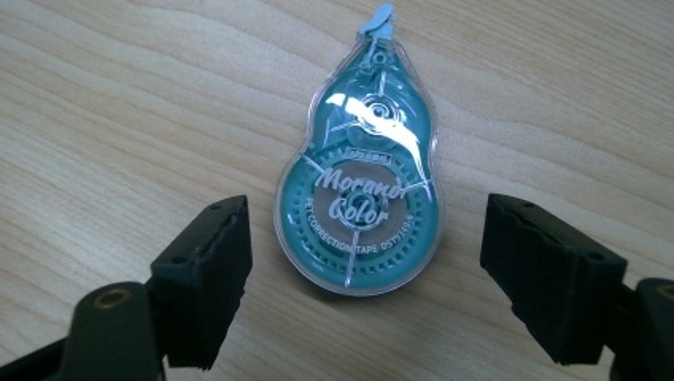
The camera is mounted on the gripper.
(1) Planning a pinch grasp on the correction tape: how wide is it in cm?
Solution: 4.1 cm
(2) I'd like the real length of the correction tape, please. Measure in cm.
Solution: 8.4 cm
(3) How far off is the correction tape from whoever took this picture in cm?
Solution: 10.1 cm
